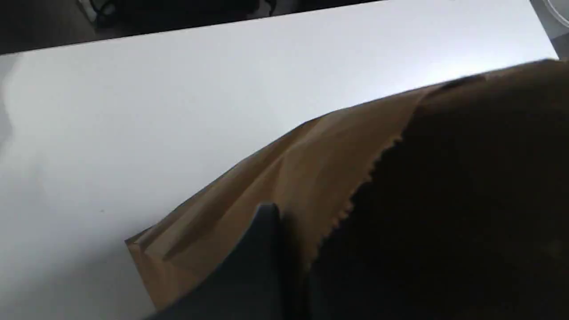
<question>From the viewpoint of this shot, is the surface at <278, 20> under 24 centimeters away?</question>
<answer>no</answer>
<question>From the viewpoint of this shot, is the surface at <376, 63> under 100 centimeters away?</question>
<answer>yes</answer>
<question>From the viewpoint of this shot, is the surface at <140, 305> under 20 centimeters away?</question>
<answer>no</answer>
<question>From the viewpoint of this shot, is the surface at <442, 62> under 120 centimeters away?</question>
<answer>yes</answer>
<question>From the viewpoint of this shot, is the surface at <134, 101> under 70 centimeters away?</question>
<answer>yes</answer>
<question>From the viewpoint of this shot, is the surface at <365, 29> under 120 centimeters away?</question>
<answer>yes</answer>
